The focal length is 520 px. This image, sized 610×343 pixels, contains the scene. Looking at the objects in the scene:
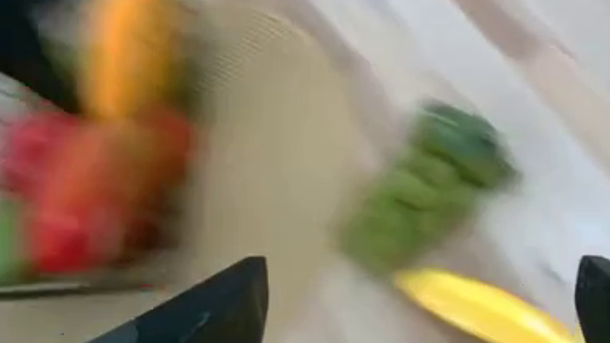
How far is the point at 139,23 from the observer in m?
0.400

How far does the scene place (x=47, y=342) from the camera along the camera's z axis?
45.2cm

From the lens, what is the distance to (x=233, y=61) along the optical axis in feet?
1.642

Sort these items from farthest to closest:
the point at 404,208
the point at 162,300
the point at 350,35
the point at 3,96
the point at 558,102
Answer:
1. the point at 3,96
2. the point at 350,35
3. the point at 162,300
4. the point at 558,102
5. the point at 404,208

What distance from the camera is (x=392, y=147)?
405mm

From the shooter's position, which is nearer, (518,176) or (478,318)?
(478,318)

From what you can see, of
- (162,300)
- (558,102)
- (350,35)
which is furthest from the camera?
(350,35)

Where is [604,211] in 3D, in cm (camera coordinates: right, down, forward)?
(20.2, 2.7, 32.5)

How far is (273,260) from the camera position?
15.90 inches

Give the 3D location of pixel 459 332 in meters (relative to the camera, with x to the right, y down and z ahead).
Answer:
(0.103, 0.108, 0.332)

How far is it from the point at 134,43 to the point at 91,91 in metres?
0.045

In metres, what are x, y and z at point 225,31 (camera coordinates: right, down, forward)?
(-0.074, -0.134, 0.519)

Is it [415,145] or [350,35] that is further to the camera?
[350,35]

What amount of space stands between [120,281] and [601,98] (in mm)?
405

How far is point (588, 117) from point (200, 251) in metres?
0.316

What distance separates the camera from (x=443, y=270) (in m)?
0.330

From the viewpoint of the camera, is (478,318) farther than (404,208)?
No

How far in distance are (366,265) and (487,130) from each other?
130 mm

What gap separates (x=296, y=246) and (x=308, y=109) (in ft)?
0.393

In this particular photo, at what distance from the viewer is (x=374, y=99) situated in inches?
16.84

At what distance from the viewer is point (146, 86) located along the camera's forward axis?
0.398 m

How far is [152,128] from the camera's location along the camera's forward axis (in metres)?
0.402
